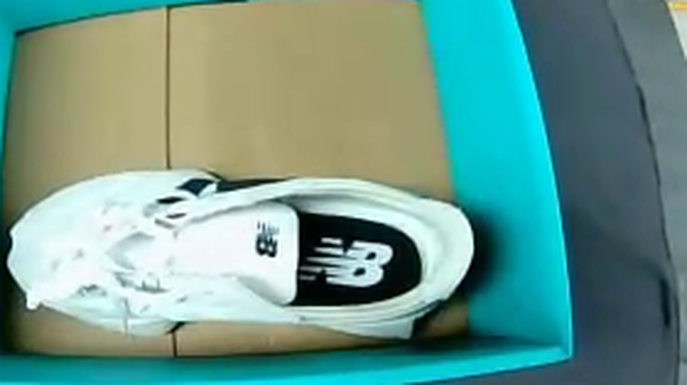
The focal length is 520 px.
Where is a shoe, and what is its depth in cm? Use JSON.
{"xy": [126, 251], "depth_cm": 28.3}
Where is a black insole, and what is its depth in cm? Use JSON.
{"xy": [356, 261], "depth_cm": 31.2}
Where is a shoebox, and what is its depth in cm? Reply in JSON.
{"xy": [327, 18], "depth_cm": 38.3}
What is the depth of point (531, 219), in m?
0.249
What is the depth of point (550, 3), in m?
0.390
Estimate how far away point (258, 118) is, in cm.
37.5
